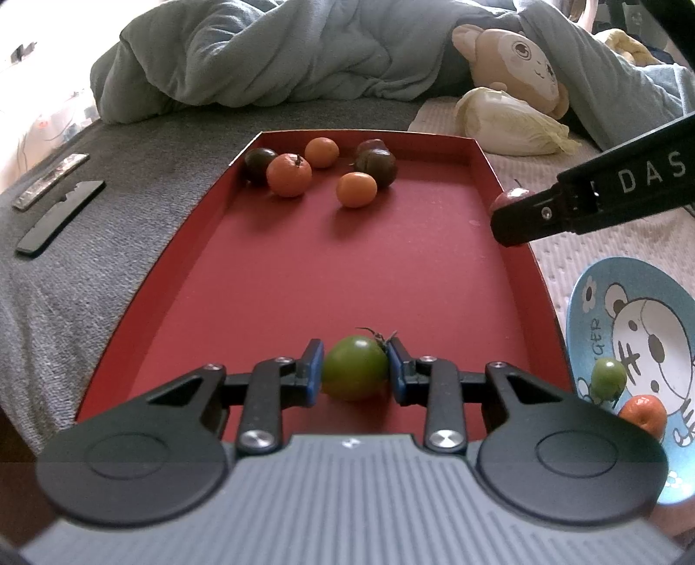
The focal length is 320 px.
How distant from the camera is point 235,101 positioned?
0.412 m

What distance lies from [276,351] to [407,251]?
118mm

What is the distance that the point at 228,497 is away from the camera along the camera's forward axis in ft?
0.132

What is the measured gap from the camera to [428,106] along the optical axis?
479mm

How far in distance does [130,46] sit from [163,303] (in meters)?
0.498

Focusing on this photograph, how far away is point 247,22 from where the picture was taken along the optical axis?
1.232 feet

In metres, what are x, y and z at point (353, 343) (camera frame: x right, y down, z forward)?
(0.000, 0.033, 0.139)

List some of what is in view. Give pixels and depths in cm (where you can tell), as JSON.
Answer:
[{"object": "red tray", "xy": [269, 278], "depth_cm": 21.6}, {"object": "blue bear plate", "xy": [643, 313]}, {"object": "green tomato", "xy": [355, 367], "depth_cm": 13.3}, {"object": "small green fruit", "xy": [608, 379], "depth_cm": 14.2}]

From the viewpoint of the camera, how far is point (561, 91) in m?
0.422

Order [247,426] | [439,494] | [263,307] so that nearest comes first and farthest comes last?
[439,494] < [247,426] < [263,307]

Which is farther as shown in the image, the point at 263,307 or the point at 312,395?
the point at 263,307

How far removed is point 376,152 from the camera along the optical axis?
0.915ft

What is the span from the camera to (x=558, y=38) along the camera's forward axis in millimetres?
378

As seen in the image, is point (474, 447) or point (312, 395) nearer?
point (474, 447)

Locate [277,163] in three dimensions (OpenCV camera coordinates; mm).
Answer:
(-65, -90, 265)

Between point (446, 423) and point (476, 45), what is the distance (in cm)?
53.6

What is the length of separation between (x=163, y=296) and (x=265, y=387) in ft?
0.472

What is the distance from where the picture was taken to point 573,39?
1.214ft
